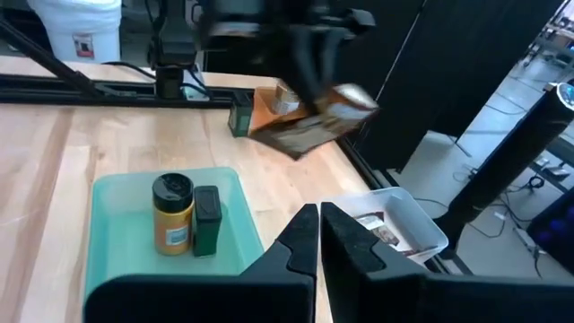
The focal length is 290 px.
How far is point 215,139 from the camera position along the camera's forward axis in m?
0.593

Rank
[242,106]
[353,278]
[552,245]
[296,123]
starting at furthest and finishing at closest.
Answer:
[552,245]
[242,106]
[296,123]
[353,278]

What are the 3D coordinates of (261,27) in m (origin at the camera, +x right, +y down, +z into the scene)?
(-0.023, -0.112, 0.240)

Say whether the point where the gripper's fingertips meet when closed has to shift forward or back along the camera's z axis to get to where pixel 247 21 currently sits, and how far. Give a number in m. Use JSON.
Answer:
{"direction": "forward", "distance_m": 0.109}

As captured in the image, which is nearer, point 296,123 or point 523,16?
point 296,123

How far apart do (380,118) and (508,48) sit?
50.11 inches

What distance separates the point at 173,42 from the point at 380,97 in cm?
130.2

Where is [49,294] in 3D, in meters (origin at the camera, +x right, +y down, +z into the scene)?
(-0.263, 0.145, 0.317)

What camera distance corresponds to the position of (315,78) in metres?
0.263

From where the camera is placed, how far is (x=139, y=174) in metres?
0.386

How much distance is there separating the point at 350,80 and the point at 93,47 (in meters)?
1.472

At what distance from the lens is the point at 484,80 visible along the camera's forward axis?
2.301 m

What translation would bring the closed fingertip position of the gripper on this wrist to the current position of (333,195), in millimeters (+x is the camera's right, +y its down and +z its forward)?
(74, 43, 447)

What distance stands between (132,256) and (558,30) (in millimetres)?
5363

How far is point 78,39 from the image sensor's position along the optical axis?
1598 millimetres

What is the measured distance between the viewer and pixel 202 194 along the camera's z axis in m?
0.370

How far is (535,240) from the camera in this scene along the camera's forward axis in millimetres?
2020

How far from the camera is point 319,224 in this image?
87 millimetres

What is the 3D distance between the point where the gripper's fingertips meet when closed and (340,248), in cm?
3.7

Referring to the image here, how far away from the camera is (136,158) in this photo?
19.66 inches

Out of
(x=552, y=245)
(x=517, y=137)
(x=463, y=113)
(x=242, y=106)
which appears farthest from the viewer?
(x=463, y=113)

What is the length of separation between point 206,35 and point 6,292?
347 millimetres

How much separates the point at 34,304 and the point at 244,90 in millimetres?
563

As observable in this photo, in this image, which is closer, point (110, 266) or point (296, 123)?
point (296, 123)

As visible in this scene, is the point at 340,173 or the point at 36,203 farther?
the point at 340,173

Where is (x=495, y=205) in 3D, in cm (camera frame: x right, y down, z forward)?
(159.9, 33.3, 222.9)

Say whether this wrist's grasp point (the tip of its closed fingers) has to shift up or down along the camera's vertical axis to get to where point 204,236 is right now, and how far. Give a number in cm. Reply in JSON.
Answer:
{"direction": "down", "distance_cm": 7.4}
